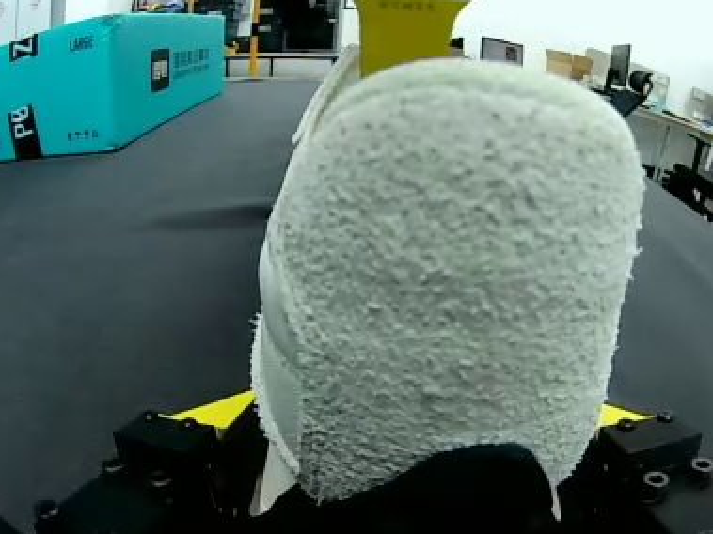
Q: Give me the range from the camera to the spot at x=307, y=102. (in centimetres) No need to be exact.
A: 63 cm
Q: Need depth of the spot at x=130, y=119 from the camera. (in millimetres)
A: 396 mm
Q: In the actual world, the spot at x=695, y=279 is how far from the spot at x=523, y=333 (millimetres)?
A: 283 mm
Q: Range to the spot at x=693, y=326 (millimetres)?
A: 175 mm
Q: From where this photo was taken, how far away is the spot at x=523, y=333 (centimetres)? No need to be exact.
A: 5 cm
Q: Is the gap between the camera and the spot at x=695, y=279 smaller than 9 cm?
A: no
